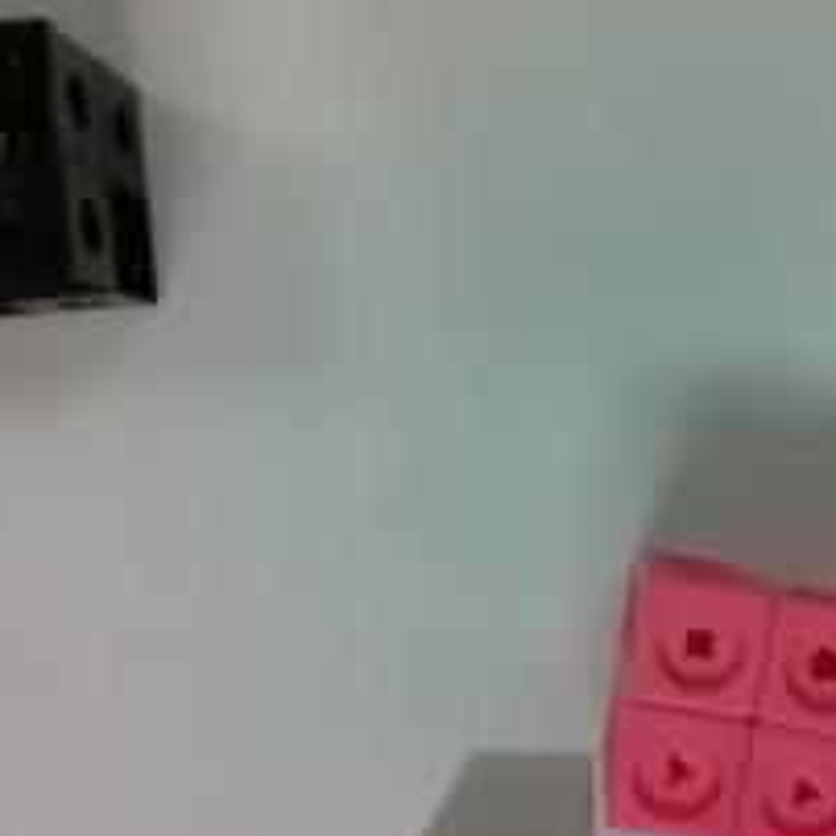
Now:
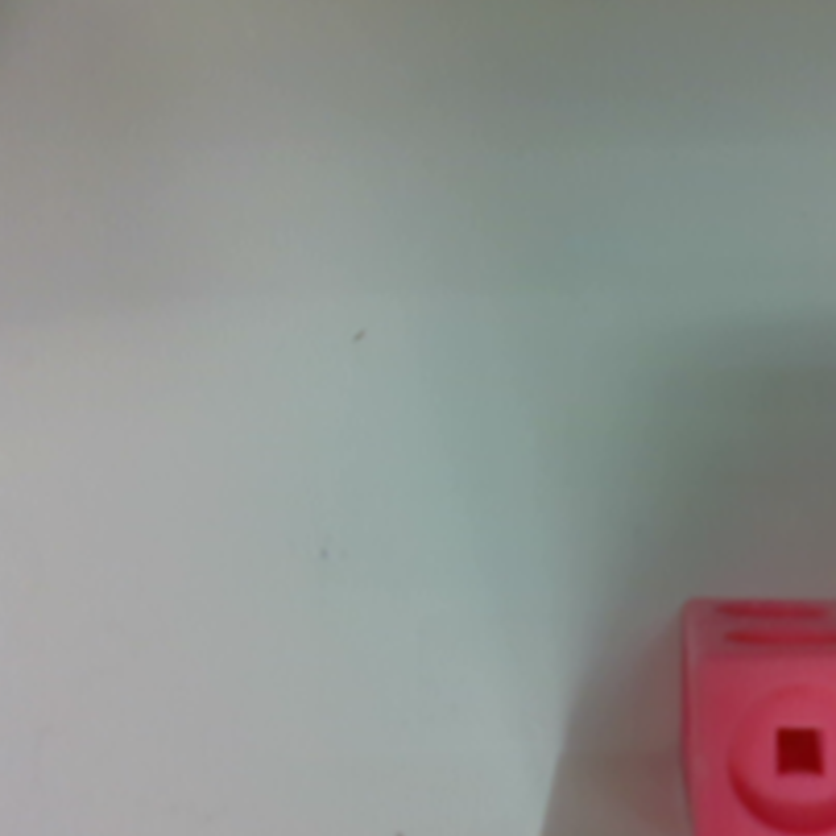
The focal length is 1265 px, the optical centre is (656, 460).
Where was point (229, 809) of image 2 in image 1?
[337, 690]
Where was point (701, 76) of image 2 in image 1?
[655, 208]
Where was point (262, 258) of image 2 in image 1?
[363, 327]
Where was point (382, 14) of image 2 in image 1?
[443, 166]
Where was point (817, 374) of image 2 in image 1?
[730, 407]
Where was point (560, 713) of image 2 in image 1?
[556, 631]
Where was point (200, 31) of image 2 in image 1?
[323, 177]
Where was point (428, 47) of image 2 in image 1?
[473, 188]
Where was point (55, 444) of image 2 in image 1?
[226, 449]
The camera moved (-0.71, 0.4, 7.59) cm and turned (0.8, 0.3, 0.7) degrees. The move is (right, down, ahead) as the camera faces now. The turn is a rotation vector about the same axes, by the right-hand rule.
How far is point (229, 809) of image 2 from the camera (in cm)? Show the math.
Match in image 1: (337, 690)
Lens distortion: small
Without the rotation = (337, 690) rotated by (-0.8, -0.3, -0.7) degrees = (332, 713)
Disparity in x = 332 - 229 = 103 px
Pixels from centre = 332 - 656 = -324 px
Depth = (focal length * move right - pixels from centre * move ahead) / disparity = (1265 * (-0.71) - (-324) * 7.59) / 103 = (-898.15 - (-2459.16)) / 103 = 1561.01 / 103 = 15.2 cm
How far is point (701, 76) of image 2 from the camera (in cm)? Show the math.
Match in image 1: (655, 208)
Lens distortion: small
Without the rotation = (655, 208) rotated by (-0.8, -0.3, -0.7) degrees = (645, 226)
Disparity in y = 226 - 76 = 150 px
Pixels from centre = 226 - 460 = -234 px
Depth = (focal length * move down - pixels from centre * move ahead) / disparity = (1265 * 0.4 - (-234) * 7.59) / 150 = (506 - (-1776.06)) / 150 = 2282.06 / 150 = 15.2 cm
